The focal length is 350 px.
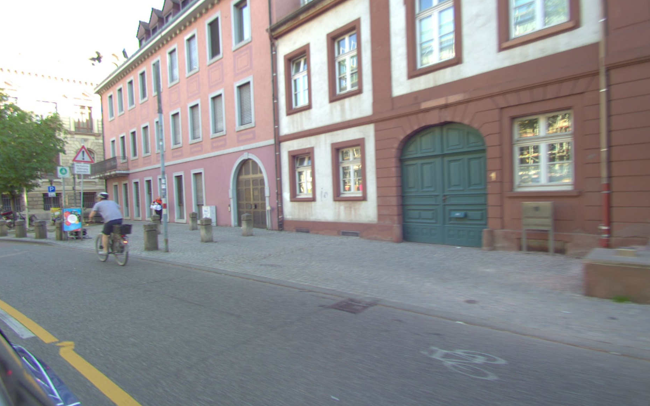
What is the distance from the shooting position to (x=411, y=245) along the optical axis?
9.91 metres

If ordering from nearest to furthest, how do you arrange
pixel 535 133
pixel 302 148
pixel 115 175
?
pixel 535 133, pixel 302 148, pixel 115 175

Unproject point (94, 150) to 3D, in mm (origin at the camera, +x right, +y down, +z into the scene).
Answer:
(-26510, -5876, 40058)

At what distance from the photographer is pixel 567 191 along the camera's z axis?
23.9ft

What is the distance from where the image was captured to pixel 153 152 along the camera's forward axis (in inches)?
907

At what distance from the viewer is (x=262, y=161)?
589 inches

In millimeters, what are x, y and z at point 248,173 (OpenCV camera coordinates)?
(-3569, -1330, 16226)

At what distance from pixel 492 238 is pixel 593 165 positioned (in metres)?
2.47

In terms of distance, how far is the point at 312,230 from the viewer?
13.0 meters

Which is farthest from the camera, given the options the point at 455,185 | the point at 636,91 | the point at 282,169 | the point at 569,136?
the point at 282,169

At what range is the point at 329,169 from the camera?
1225 centimetres

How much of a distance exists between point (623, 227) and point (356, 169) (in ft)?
23.0

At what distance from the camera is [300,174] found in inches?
548

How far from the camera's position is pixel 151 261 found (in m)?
9.26

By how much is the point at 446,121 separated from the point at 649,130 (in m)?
3.98

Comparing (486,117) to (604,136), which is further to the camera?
(486,117)

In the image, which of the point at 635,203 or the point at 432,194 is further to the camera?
the point at 432,194

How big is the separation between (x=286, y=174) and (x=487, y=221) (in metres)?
7.78

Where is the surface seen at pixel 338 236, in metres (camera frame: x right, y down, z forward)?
(0.48, 1.11, 12.03)

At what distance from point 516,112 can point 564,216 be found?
2.44 meters

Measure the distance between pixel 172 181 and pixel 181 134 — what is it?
9.83 ft

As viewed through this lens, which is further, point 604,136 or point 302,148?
point 302,148

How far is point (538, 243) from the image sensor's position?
781 cm
